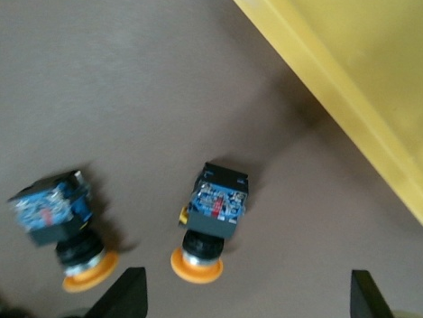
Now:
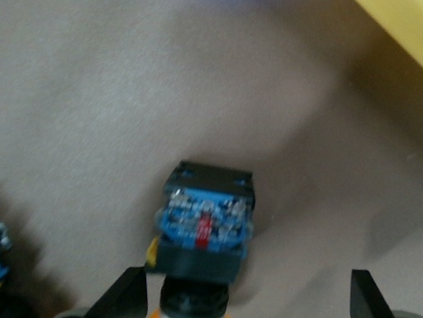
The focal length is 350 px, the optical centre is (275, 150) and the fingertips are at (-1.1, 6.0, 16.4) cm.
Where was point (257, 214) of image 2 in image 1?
[247, 201]
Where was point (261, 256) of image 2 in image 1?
[245, 224]
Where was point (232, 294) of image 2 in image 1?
[225, 244]
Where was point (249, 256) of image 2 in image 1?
[239, 223]
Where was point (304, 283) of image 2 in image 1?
[270, 244]
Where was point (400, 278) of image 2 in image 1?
[330, 250]
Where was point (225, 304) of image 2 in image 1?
[221, 250]
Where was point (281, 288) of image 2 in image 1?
[255, 245]
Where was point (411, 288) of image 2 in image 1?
[335, 257]
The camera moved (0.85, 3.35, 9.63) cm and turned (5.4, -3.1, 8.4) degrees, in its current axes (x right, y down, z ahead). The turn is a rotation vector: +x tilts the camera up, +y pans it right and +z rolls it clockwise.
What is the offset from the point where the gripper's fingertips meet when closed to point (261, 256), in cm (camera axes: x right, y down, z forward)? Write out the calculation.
Match in image 1: (245, 224)
Lens distortion: small
With the camera's turn undone = (245, 224) rotated by (-5.4, 3.1, -8.4) degrees = (277, 261)
Parallax in x = 277 - 261 = 16 px
Pixels from centre = 277 - 275 = 2 px
Depth = (focal length * move right - pixels from centre * move ahead) / parallax = (350 * 0.85 - 2 * 9.63) / 16 = (297.5 - 19.26) / 16 = 278.24 / 16 = 17.4 cm
Right of the camera = (x - centre x) * depth / focal length = (261 - 275) * 17.4 / 350 = -0.7 cm
Down from the camera = (y - centre y) * depth / focal length = (256 - 150) * 17.4 / 350 = 5.3 cm
From the fingertips = (right, down, depth) - fingertips = (-0.7, 5.3, 17.4) - (-1.1, 6.0, 16.4) = (0.4, -0.7, 1.0) cm
If I closed now, would that point be between the fingertips? maybe
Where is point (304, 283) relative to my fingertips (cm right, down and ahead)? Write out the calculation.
Match in image 1: (270, 244)
Lens distortion: small
With the camera's turn undone = (270, 244) rotated by (-5.4, 3.1, -8.4) degrees = (306, 279)
Parallax in y = 279 - 283 = -4 px, too small to triangulate
Estimated depth: about 17.4 cm
Right of the camera = (x - centre x) * depth / focal length = (304 - 275) * 17.4 / 350 = 1.4 cm
Down from the camera = (y - centre y) * depth / focal length = (283 - 150) * 17.4 / 350 = 6.6 cm
From the fingertips = (right, down, depth) - fingertips = (1.4, 6.6, 17.4) - (-1.1, 6.0, 16.4) = (2.5, 0.6, 1.0) cm
If I closed now, would that point be between the fingertips? maybe
